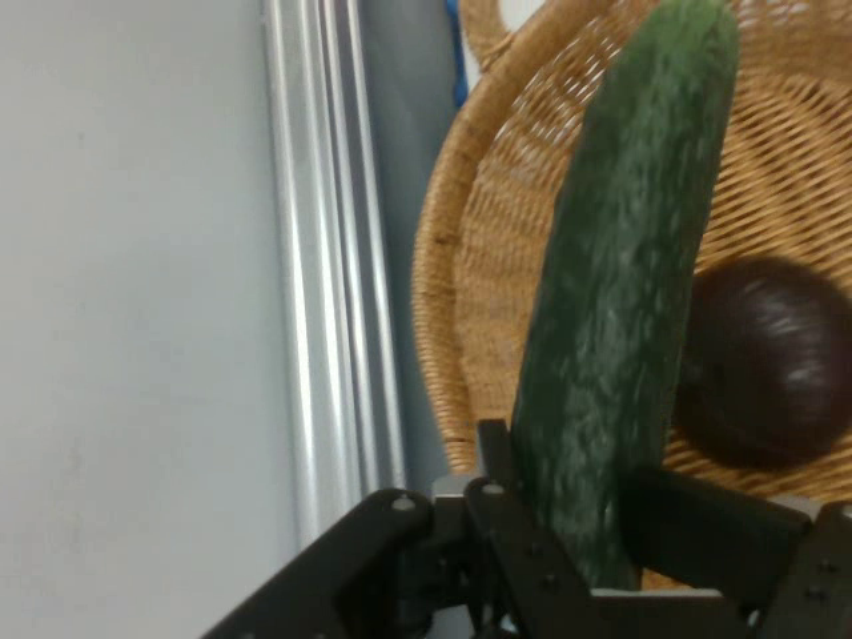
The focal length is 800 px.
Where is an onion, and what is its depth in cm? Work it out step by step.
Location: (766, 362)
Edge pixels: (763, 257), (763, 469)
Apparent size = 469 - 257 = 212 px
Actual size ~ 8.0 cm
Depth = focal length * actual size / apparent size = 800 * 8.0 / 212 = 30.2 cm
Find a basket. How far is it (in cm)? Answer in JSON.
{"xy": [459, 266], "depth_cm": 38.7}
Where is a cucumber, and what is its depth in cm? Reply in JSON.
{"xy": [626, 306], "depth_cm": 16.1}
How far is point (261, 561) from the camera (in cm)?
54.9
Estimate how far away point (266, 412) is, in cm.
58.1
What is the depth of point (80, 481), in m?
0.474
